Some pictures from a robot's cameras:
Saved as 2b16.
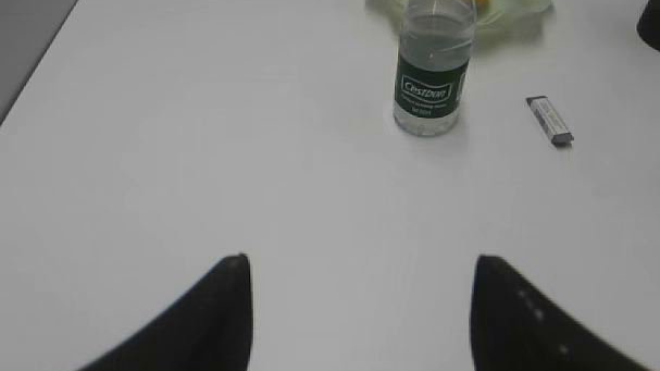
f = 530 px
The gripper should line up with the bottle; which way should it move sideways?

right

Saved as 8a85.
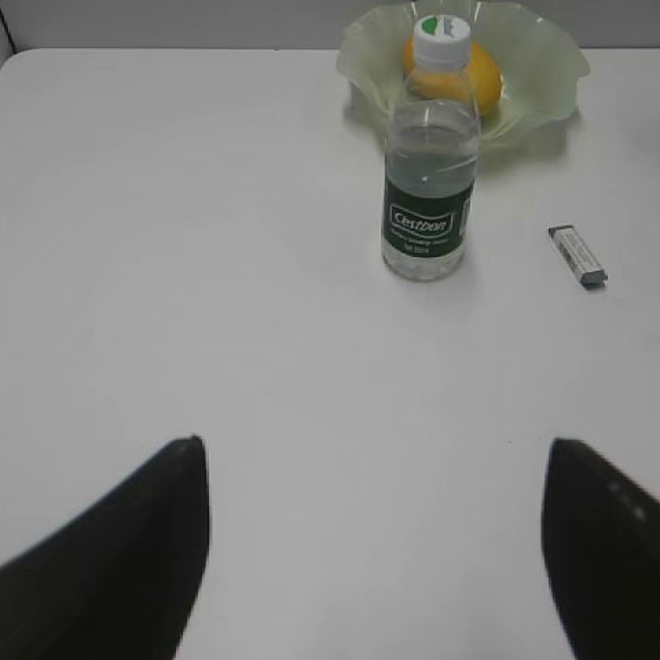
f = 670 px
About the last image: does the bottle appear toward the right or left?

right

